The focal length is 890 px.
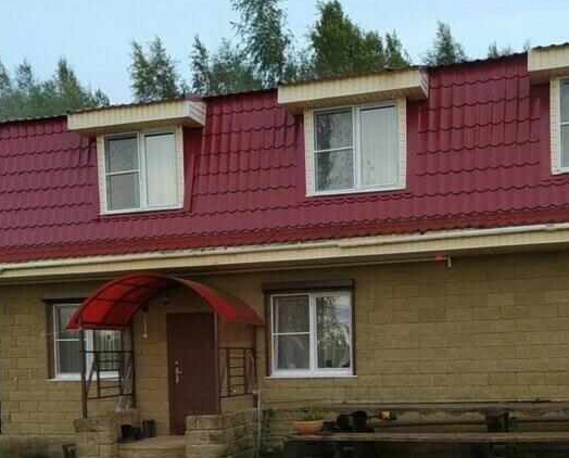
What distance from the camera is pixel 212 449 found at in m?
12.3

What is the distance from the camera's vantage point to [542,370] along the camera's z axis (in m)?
12.1

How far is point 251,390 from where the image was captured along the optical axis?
44.9 feet

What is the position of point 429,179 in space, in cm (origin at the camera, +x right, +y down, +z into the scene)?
(207, -71, 1271)

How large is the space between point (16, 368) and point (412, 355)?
674 centimetres

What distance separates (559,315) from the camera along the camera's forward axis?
12025mm

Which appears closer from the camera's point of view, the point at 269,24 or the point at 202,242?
the point at 202,242

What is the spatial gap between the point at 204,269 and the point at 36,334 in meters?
3.27

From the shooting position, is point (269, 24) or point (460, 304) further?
point (269, 24)

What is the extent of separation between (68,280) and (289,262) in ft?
13.3

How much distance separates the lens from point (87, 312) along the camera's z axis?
44.1 ft

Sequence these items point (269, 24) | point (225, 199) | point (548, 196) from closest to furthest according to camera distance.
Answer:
point (548, 196), point (225, 199), point (269, 24)

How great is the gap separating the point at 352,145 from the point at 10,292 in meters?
6.36

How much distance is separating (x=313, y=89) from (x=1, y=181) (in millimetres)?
5831

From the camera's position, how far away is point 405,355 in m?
12.8

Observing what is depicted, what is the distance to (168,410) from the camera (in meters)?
14.2

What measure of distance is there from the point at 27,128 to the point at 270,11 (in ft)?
65.6

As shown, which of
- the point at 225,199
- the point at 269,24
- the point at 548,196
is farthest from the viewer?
the point at 269,24

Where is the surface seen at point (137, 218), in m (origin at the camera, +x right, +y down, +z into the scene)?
(-2.36, -0.17, 14.44)

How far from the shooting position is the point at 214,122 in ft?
47.8

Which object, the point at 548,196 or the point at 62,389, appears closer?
the point at 548,196

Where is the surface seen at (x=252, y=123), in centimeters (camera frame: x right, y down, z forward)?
(-51, -169, 1428)

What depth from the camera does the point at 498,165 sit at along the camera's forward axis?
1233 centimetres
